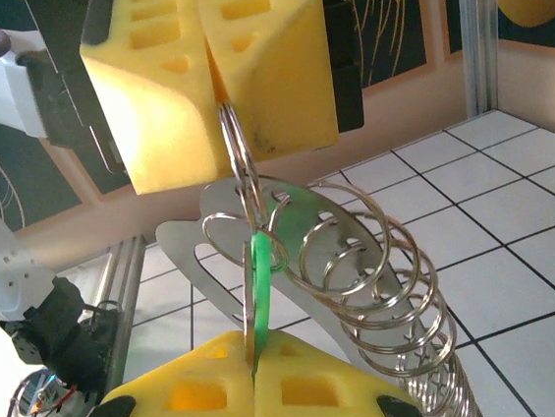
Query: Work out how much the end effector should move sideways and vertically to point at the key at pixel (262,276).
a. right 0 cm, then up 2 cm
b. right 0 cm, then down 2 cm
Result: a
